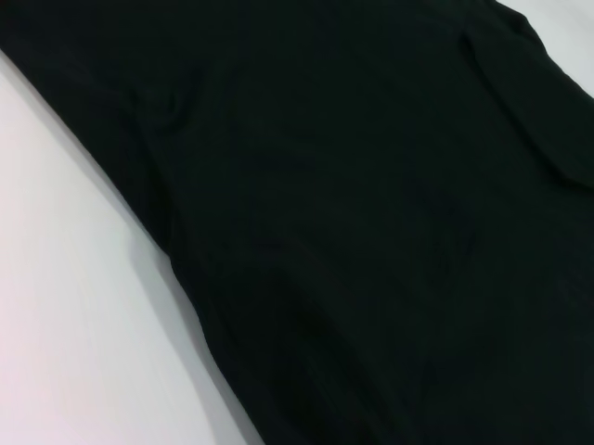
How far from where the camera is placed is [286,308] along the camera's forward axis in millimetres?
235

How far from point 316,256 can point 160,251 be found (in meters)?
0.070

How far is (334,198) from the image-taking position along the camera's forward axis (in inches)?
11.77

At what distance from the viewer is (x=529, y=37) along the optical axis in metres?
0.524

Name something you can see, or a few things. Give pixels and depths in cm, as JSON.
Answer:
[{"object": "shirt", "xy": [371, 233], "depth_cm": 29.1}]

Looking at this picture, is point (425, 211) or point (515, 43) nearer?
point (425, 211)

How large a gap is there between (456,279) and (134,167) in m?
0.171

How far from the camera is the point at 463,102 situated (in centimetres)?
41.8

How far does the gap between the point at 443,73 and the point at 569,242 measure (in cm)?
15.8

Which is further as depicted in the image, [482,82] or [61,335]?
[482,82]

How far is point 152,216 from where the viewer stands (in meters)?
0.251

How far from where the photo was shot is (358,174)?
1.056 ft

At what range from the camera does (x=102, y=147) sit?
0.860ft

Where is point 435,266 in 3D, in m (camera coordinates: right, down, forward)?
(0.076, 0.021, 0.296)

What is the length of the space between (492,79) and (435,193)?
0.542ft

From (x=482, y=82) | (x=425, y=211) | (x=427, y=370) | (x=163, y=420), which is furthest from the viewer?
(x=482, y=82)

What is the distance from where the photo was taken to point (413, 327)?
26.1 centimetres

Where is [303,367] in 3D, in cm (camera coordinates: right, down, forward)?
(0.5, 5.6, 22.4)
